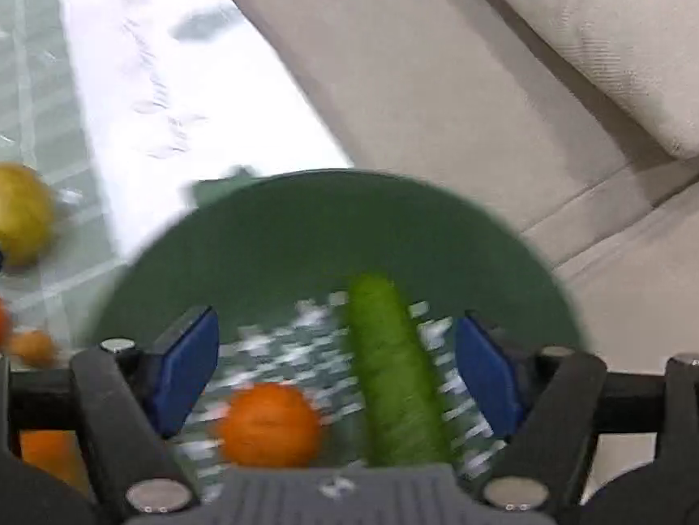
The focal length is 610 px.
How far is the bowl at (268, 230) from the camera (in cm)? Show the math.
Real size ~ 16.6 cm
Opposite edges: (136, 257), (544, 260)
Size in the image = sqrt((544 - 136)**2 + (260 - 257)**2) = 408 px
Depth = focal length * real size / size in the image = 610 * 16.6 / 408 = 24.8 cm
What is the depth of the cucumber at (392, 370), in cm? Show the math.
Real size ~ 3.3 cm
Opposite edges: (356, 378), (434, 363)
Size in the image = sqrt((434 - 356)**2 + (378 - 363)**2) = 79 px
Depth = focal length * real size / size in the image = 610 * 3.3 / 79 = 25.5 cm
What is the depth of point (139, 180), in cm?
38.4
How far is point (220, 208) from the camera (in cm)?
26.2
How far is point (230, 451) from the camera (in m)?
0.24
